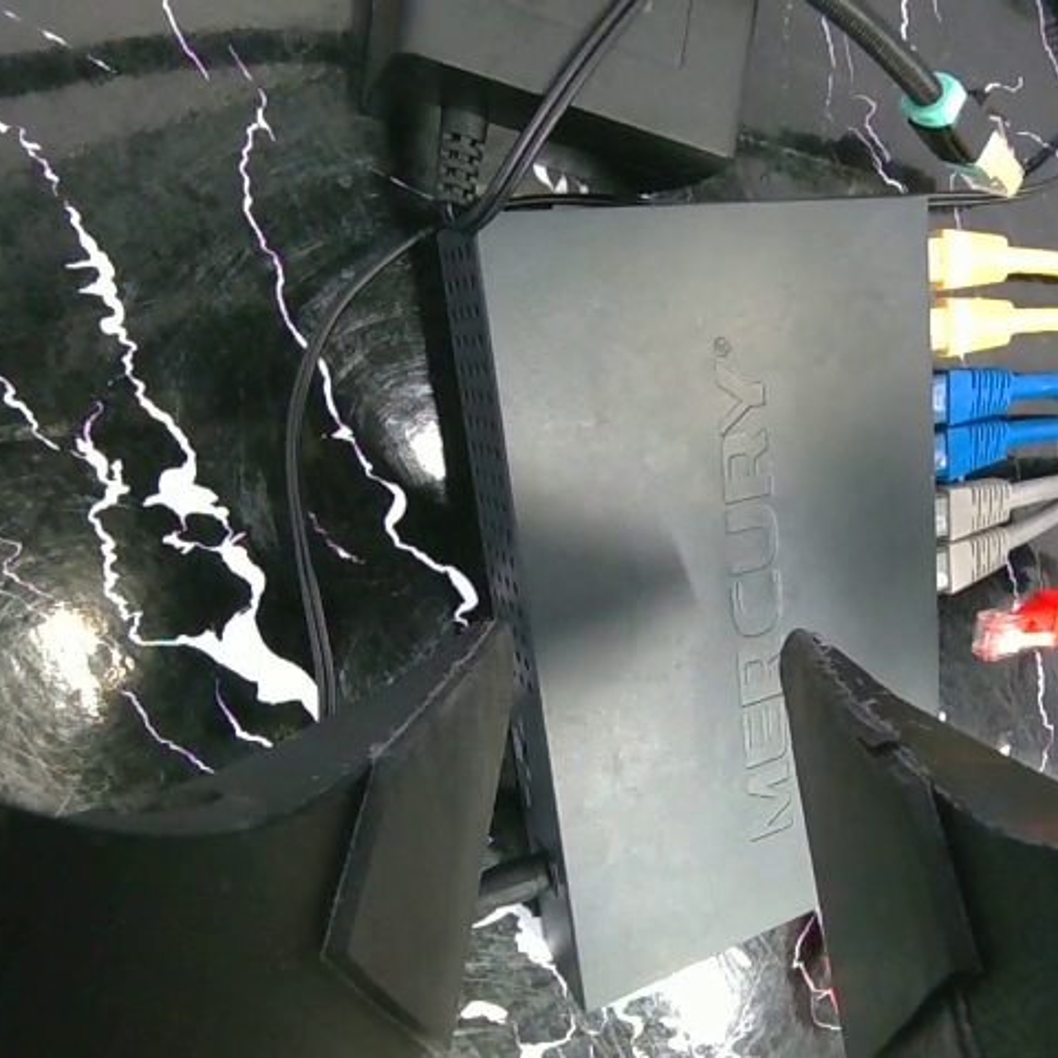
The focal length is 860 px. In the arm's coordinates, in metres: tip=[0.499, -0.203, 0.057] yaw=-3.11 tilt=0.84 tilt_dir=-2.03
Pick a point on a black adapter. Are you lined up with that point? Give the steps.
Black adapter: pixel (556, 67)
Going straight down, the gripper lands at: (607, 626)
Error right in the picture ≈ -0.016 m
Error up in the picture ≈ 0.092 m
Picture right, in the arm's axes = (cos(yaw), sin(yaw)) = (cos(-3.11), sin(-3.11)) = (-1.000, -0.032)
Picture up, in the arm's axes = (-sin(yaw), cos(yaw)) = (0.032, -1.000)
Move = error right × picture right + error up × picture up = -0.016 × (-1.000, -0.032) + 0.092 × (0.032, -1.000) = (0.019, -0.091) m
Target = tip + move = (0.499, -0.203) + (0.019, -0.091) = (0.518, -0.294) m
Distance to move = √(0.019² + (-0.091)²) = 0.093 m
Lined up (within 0.02 m)? 0.093 ≥ 0.02, so no
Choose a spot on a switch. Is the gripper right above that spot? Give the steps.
Switch: pixel (677, 486)
Going straight down, the gripper lands at: (607, 626)
Error right in the picture ≈ 0.014 m
Error up in the picture ≈ 0.027 m
Picture right, in the arm's axes = (cos(yaw), sin(yaw)) = (cos(-3.11), sin(-3.11)) = (-1.000, -0.032)
Picture up, in the arm's axes = (-sin(yaw), cos(yaw)) = (0.032, -1.000)
Move = error right × picture right + error up × picture up = 0.014 × (-1.000, -0.032) + 0.027 × (0.032, -1.000) = (-0.013, -0.027) m
Target = tip + move = (0.499, -0.203) + (-0.013, -0.027) = (0.486, -0.230) m
Distance to move = √((-0.013)² + (-0.027)²) = 0.030 m
Lined up (within 0.02 m)? 0.030 ≥ 0.02, so no
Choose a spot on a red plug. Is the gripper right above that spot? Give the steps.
Red plug: pixel (1045, 620)
Going straight down, the gripper lands at: (607, 626)
Error right in the picture ≈ 0.123 m
Error up in the picture ≈ -0.012 m
Picture right, in the arm's axes = (cos(yaw), sin(yaw)) = (cos(-3.11), sin(-3.11)) = (-1.000, -0.032)
Picture up, in the arm's axes = (-sin(yaw), cos(yaw)) = (0.032, -1.000)
Move = error right × picture right + error up × picture up = 0.123 × (-1.000, -0.032) + (-0.012) × (0.032, -1.000) = (-0.123, 0.008) m
Target = tip + move = (0.499, -0.203) + (-0.123, 0.008) = (0.376, -0.195) m
Distance to move = √((-0.123)² + 0.008²) = 0.123 m
Lined up (within 0.02 m)? 0.123 ≥ 0.02, so no
